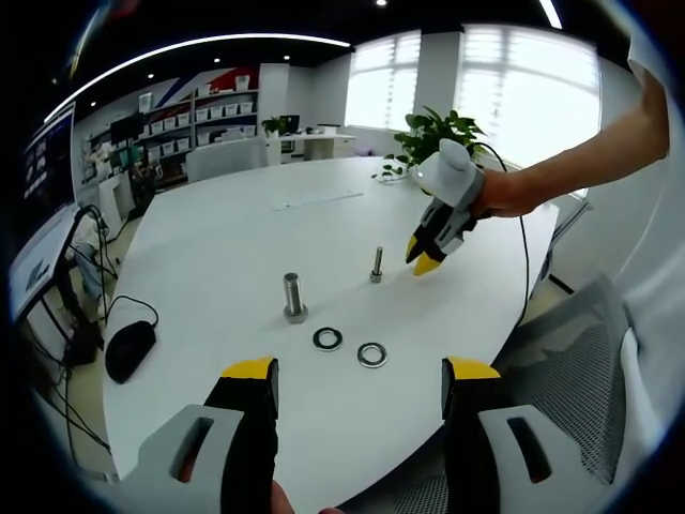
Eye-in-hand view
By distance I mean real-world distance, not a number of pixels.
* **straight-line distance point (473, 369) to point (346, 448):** 162 millimetres
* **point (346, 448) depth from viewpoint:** 161 millimetres
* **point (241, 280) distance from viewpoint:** 344 millimetres
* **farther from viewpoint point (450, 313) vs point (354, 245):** point (354, 245)
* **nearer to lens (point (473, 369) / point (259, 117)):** point (473, 369)
